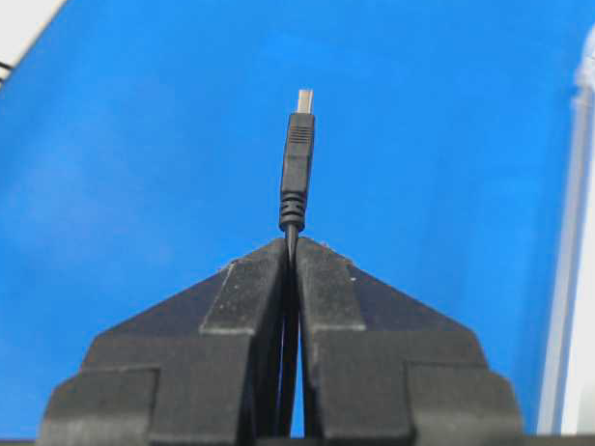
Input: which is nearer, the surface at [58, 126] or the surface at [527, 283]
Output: The surface at [527, 283]
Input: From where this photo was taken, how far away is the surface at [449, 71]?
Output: 30.0 centimeters
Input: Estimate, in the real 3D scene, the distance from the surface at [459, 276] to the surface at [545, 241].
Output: 4.0 centimeters
